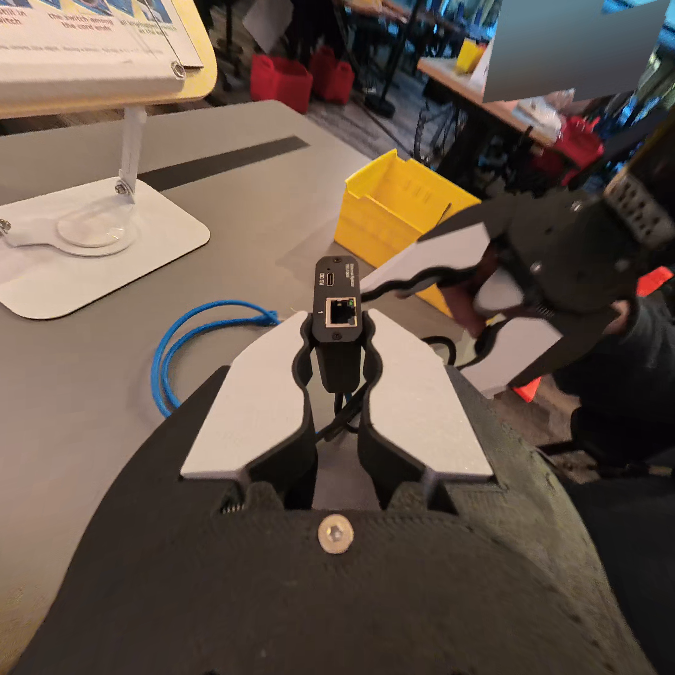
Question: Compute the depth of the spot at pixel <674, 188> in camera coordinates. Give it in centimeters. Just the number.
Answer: 10.9

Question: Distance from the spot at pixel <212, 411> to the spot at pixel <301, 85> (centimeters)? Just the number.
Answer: 306.0

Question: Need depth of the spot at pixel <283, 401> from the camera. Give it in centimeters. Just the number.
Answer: 8.0

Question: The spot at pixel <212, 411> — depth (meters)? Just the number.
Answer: 0.077

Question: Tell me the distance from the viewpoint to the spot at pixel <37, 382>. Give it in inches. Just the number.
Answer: 9.6

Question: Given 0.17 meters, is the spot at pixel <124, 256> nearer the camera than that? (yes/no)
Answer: No.

